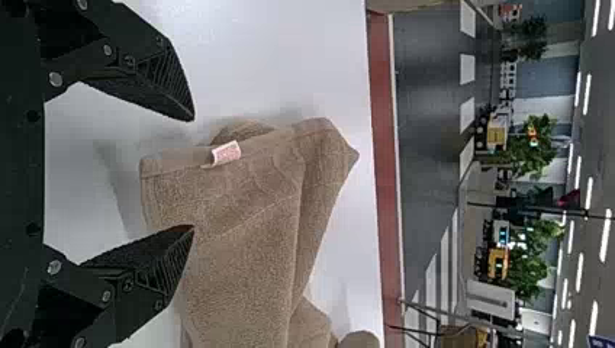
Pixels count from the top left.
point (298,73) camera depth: 34.9 centimeters.
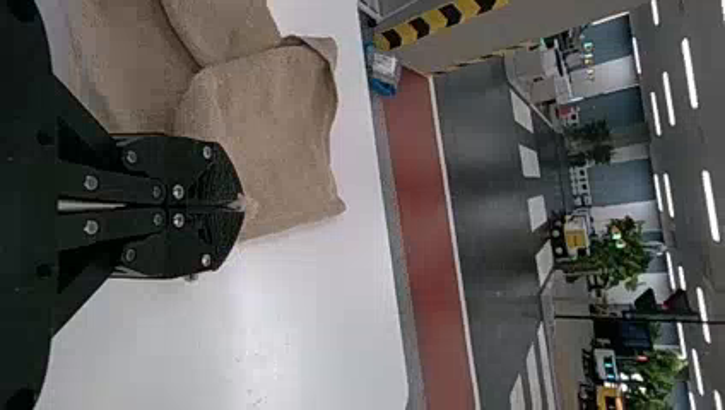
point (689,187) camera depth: 774.3 centimeters.
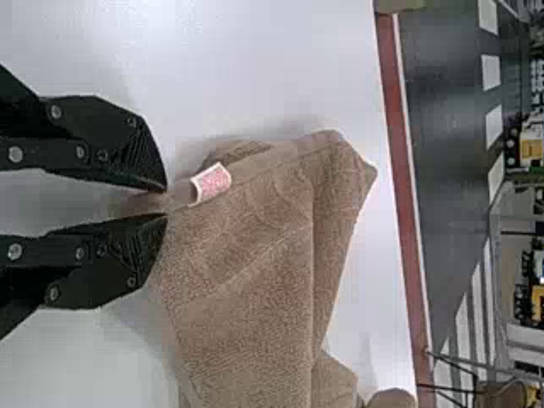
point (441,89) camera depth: 370.0 centimeters.
